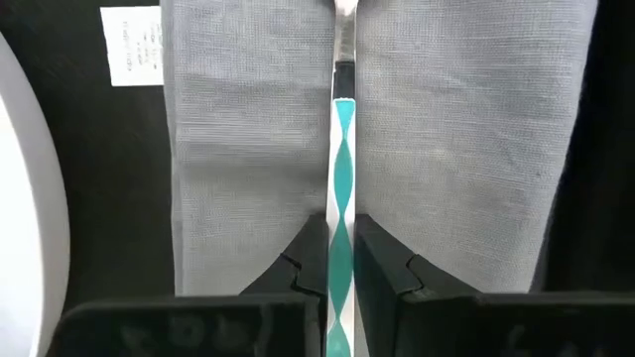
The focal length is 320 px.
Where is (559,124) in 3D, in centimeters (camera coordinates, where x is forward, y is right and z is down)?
(8.9, 6.8, -1.5)

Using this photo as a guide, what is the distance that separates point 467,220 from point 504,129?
0.094ft

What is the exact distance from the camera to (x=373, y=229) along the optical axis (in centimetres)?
9.1

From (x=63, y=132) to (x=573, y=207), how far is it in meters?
0.17

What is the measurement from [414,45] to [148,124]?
90 mm

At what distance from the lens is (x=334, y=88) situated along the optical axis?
0.316ft

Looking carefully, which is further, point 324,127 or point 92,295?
point 92,295

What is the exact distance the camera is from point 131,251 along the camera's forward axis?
12.1cm

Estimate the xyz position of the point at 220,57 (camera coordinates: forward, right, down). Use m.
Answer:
(0.095, -0.028, -0.036)

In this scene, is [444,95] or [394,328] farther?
[444,95]

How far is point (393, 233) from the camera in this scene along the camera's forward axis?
0.10 meters

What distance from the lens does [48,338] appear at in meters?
0.10

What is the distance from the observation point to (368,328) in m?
0.08

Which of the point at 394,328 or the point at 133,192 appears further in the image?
the point at 133,192

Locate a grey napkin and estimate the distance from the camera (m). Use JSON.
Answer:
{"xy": [248, 149], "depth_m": 0.098}

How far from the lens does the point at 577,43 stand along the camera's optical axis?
85 millimetres

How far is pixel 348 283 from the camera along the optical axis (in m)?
0.10
